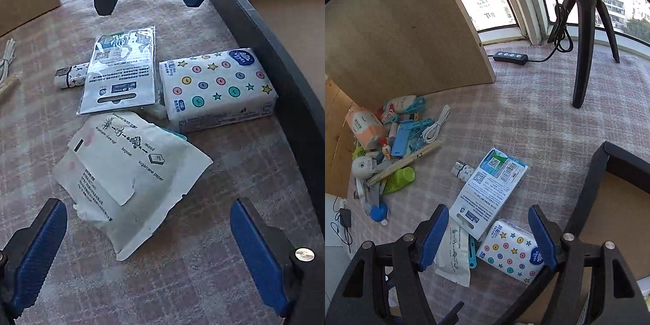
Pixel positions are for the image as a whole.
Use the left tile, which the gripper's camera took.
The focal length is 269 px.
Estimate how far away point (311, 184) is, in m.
0.14
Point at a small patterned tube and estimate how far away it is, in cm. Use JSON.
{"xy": [70, 76], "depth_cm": 22.9}
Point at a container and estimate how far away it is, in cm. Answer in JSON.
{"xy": [297, 78], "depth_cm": 14.2}
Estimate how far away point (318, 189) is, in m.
0.14
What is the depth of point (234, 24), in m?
0.22
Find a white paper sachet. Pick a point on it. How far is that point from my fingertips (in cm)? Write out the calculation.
Where the fingertips would meet: pixel (148, 198), depth ~ 13.1 cm
White paper sachet: pixel (136, 174), depth ~ 14.8 cm
Ahead = object depth - fingertip depth = 14.8 - 13.1 = 1.7 cm
Right of the fingertips ~ -0.7 cm
Down from the fingertips ~ -0.9 cm
Straight-line distance = sqrt(ahead**2 + right**2 + down**2) = sqrt(1.7**2 + (-0.7)**2 + (-0.9)**2) = 2.0 cm
